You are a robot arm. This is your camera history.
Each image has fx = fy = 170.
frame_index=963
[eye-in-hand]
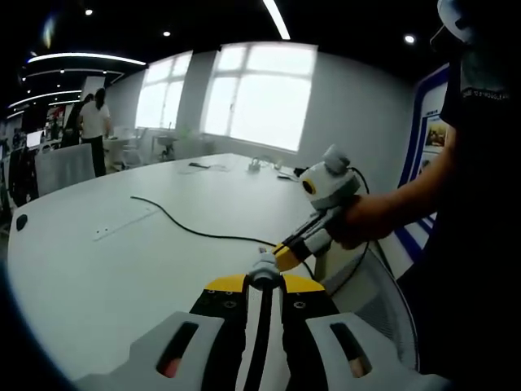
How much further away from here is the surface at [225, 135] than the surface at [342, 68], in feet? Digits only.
3.2
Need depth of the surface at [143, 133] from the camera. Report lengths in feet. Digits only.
9.8
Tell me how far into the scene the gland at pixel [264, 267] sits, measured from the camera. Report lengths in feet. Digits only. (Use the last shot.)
0.4
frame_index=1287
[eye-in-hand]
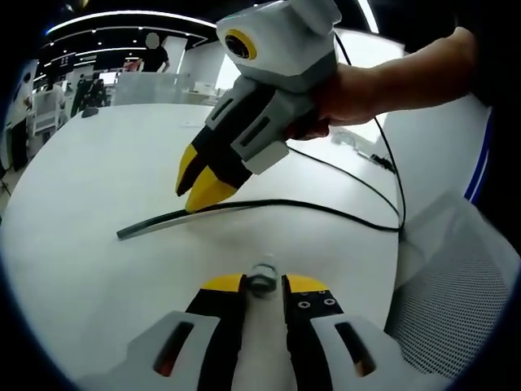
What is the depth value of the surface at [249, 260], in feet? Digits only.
0.5
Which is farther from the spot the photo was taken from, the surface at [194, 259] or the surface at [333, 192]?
surface at [333, 192]
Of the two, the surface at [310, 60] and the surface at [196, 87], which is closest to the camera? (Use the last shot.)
surface at [310, 60]
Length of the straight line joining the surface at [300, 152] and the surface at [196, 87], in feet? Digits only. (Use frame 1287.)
10.7
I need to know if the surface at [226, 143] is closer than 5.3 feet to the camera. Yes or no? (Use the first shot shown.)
no
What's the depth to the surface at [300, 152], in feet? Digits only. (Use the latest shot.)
1.8
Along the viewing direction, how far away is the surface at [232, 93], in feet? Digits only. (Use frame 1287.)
0.4
